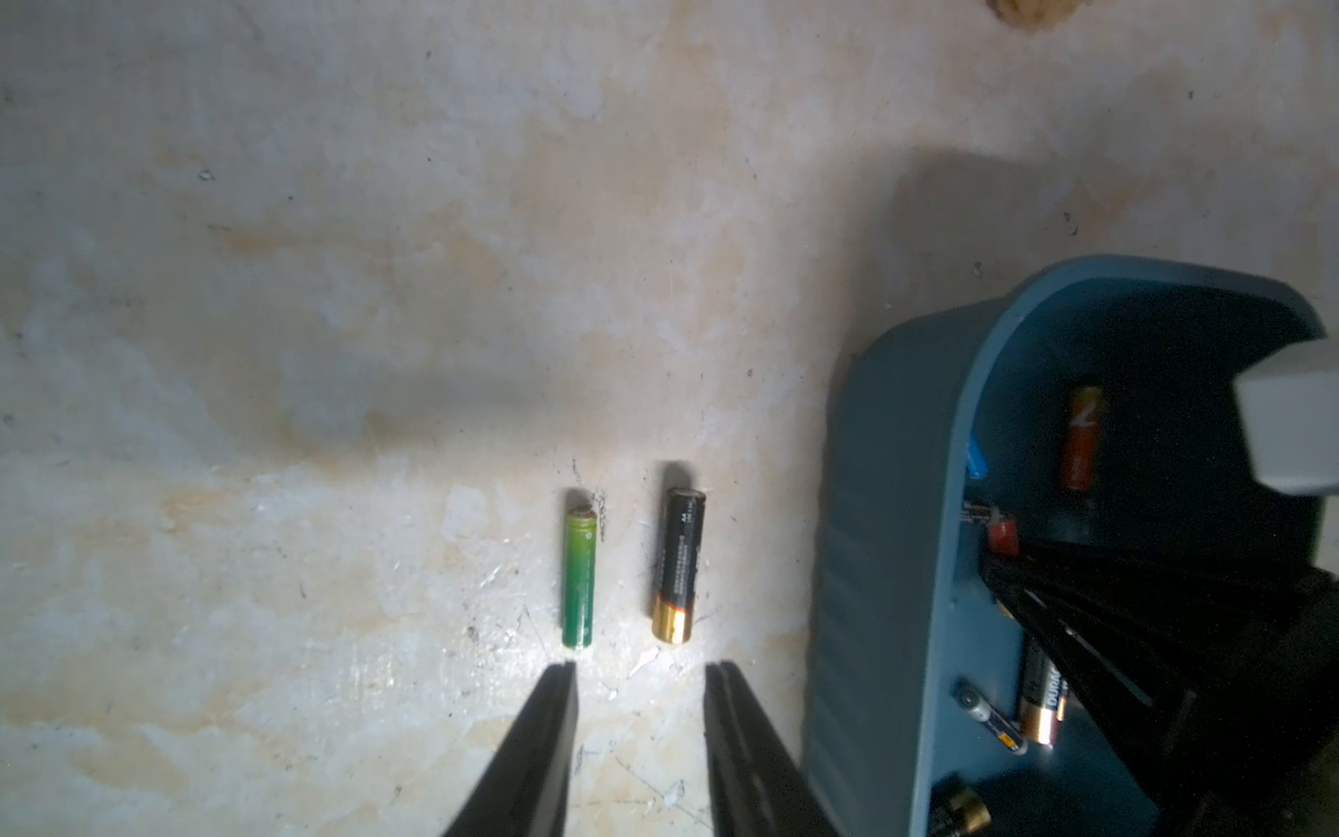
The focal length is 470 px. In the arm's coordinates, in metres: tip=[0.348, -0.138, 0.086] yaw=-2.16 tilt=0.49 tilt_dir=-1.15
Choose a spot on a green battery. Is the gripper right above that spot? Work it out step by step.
Green battery: pixel (579, 585)
Where the gripper would land: (600, 570)
Offset right in the picture ≈ -0.007 m
Offset up in the picture ≈ -0.004 m
Picture right, in the arm's axes = (cos(yaw), sin(yaw)) = (cos(-2.16), sin(-2.16)) = (-0.556, -0.831)
Picture up, in the arm's axes = (-sin(yaw), cos(yaw)) = (0.831, -0.556)
Move = offset right * picture right + offset up * picture up = -0.007 * (-0.556, -0.831) + (-0.004) * (0.831, -0.556) = (0.001, 0.008) m
Target = tip + move = (0.348, -0.138) + (0.001, 0.008) = (0.349, -0.130) m
Distance to move = sqrt(0.001^2 + 0.008^2) = 0.008 m
Lined up (within 0.02 m)? 0.008 < 0.02, so yes
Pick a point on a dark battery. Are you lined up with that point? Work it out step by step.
Dark battery: pixel (685, 503)
Where the gripper would land: (600, 570)
Offset right in the picture ≈ 0.029 m
Offset up in the picture ≈ 0.020 m
Picture right, in the arm's axes = (cos(yaw), sin(yaw)) = (cos(-2.16), sin(-2.16)) = (-0.556, -0.831)
Picture up, in the arm's axes = (-sin(yaw), cos(yaw)) = (0.831, -0.556)
Move = offset right * picture right + offset up * picture up = 0.029 * (-0.556, -0.831) + 0.020 * (0.831, -0.556) = (0.000, -0.035) m
Target = tip + move = (0.348, -0.138) + (0.000, -0.035) = (0.348, -0.173) m
Distance to move = sqrt(0.000^2 + (-0.035)^2) = 0.035 m
Lined up (within 0.02 m)? 0.035 >= 0.02, so no
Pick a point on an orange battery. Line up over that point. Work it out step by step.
Orange battery: pixel (1085, 402)
Where the gripper would land: (600, 570)
Offset right in the picture ≈ 0.213 m
Offset up in the picture ≈ 0.050 m
Picture right, in the arm's axes = (cos(yaw), sin(yaw)) = (cos(-2.16), sin(-2.16)) = (-0.556, -0.831)
Picture up, in the arm's axes = (-sin(yaw), cos(yaw)) = (0.831, -0.556)
Move = offset right * picture right + offset up * picture up = 0.213 * (-0.556, -0.831) + 0.050 * (0.831, -0.556) = (-0.077, -0.205) m
Target = tip + move = (0.348, -0.138) + (-0.077, -0.205) = (0.271, -0.343) m
Distance to move = sqrt((-0.077)^2 + (-0.205)^2) = 0.219 m
Lined up before the move (within 0.02 m)? 0.219 >= 0.02, so no
